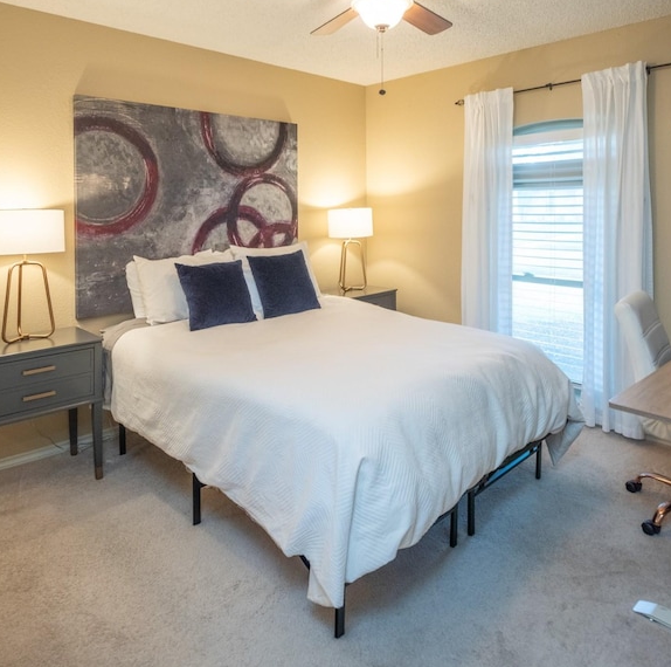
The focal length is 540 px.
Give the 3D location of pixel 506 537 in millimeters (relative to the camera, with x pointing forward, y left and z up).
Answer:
(2484, -772, -919)

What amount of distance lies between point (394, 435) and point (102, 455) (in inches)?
76.1

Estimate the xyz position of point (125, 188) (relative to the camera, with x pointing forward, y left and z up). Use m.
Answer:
(3.44, 1.34, 0.92)

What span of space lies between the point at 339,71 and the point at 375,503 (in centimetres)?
373

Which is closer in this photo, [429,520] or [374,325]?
[429,520]

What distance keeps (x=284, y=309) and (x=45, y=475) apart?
5.56 ft

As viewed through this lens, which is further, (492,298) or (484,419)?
(492,298)

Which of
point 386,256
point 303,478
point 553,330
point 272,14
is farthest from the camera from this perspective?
point 386,256

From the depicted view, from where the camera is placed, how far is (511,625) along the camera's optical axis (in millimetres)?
1962

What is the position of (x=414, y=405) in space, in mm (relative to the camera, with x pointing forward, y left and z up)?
(2061, -297, -270)

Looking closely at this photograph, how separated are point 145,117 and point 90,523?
96.8 inches

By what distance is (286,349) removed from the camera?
2723 mm

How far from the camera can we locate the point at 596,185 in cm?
355

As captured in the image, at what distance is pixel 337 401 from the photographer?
2.03 meters

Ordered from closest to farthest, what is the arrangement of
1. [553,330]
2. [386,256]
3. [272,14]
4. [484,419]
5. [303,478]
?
1. [303,478]
2. [484,419]
3. [272,14]
4. [553,330]
5. [386,256]

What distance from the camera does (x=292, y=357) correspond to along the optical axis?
2574mm

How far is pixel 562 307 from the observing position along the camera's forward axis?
156 inches

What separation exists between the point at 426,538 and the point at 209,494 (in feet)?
3.75

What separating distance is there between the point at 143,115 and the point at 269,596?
293 cm

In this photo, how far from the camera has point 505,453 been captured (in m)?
2.38

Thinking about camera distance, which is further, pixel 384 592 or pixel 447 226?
pixel 447 226

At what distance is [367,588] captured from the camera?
216 centimetres

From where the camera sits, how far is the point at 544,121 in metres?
3.83
